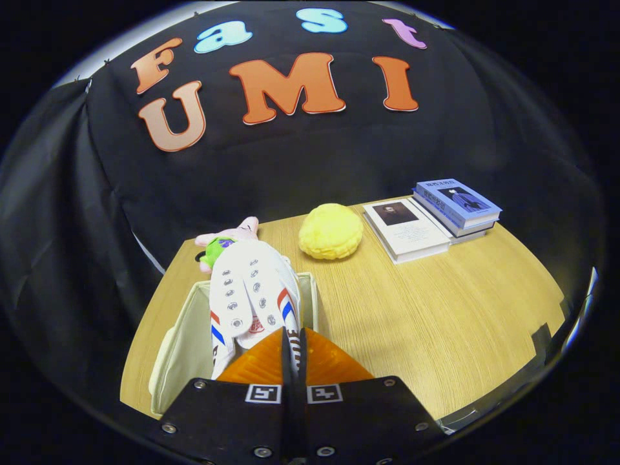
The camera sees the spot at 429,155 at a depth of 72.3 centimetres.
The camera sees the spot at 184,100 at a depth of 51.4 centimetres.
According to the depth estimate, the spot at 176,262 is 63.0 centimetres from the camera.
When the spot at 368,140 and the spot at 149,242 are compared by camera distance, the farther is the spot at 149,242.
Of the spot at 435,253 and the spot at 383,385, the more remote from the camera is the spot at 435,253.
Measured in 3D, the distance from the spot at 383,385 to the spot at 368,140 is 79.7 centimetres.
